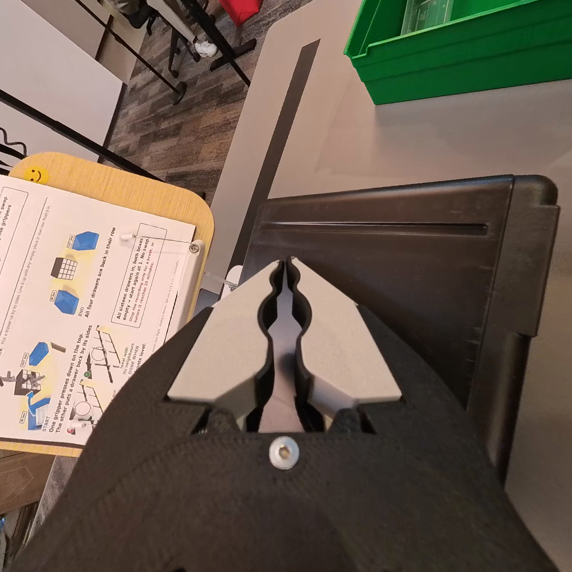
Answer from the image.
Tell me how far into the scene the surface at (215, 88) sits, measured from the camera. 212.9 cm.
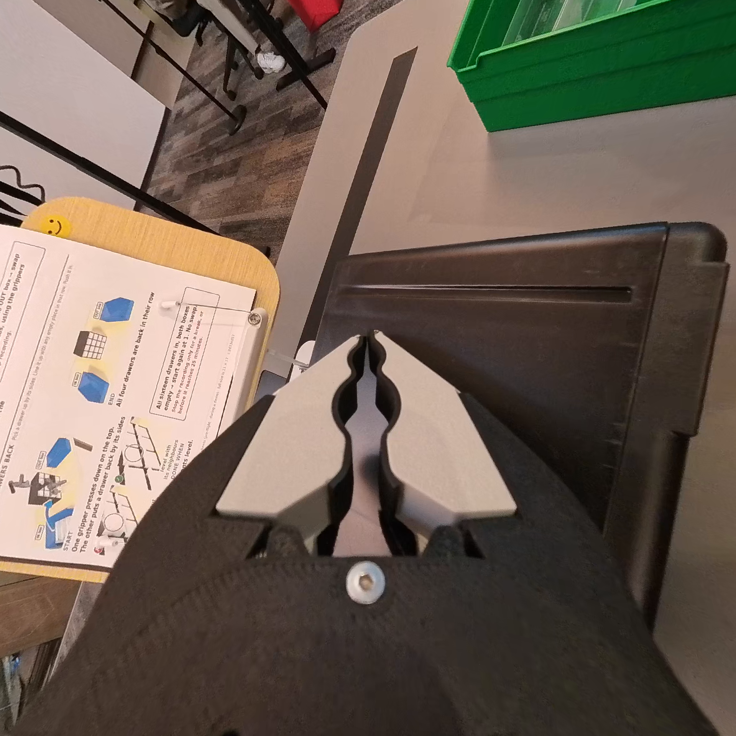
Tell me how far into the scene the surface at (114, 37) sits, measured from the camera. 337.5 cm.
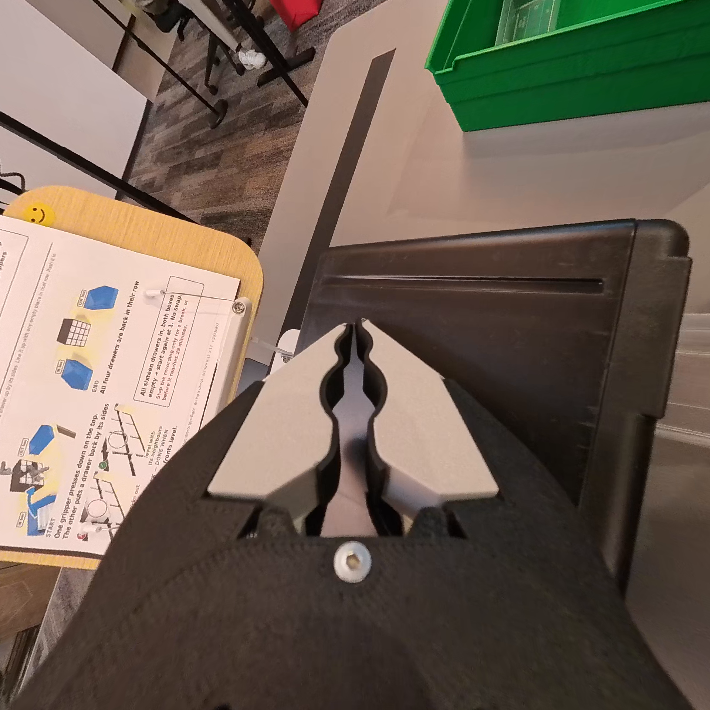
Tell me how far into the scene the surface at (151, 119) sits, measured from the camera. 354.2 cm.
